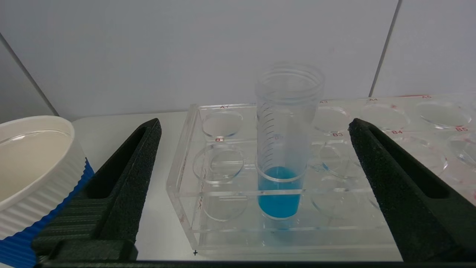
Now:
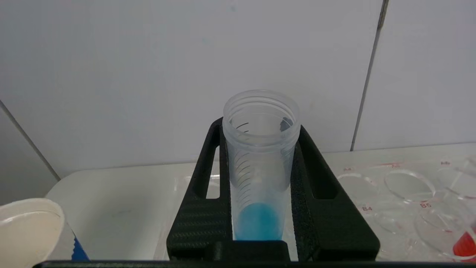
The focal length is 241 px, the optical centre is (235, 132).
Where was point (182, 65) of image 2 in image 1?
out of view
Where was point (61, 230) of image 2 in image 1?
[71, 145]
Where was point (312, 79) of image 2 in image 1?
[333, 16]
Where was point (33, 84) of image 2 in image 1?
[31, 19]
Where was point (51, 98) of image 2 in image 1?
[51, 36]
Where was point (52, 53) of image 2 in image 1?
out of view
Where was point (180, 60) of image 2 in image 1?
out of view
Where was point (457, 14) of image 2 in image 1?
out of view
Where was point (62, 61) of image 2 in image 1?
out of view
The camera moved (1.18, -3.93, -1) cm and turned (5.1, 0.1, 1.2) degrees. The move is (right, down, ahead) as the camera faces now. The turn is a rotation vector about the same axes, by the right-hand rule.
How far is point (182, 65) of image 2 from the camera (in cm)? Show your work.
Same point in image 1: out of view, so can't triangulate
Depth by eye ≈ 25.6 cm
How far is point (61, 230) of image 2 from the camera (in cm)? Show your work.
Same point in image 1: (71, 145)
Lens distortion: small
With the camera's turn undone = (71, 145) rotated by (-5.1, -0.1, -1.2) degrees = (69, 170)
Disparity in y = 170 − 230 = -60 px
Pixels from centre = 170 − 132 = 38 px
Depth = (focal length × move down − pixels from centre × move ahead) ÷ disparity = (241 × (-3.93) − 38 × (-1)) ÷ (-60) = (-947.13 − (-38)) ÷ (-60) = -909.13 ÷ (-60) = 15.2 cm
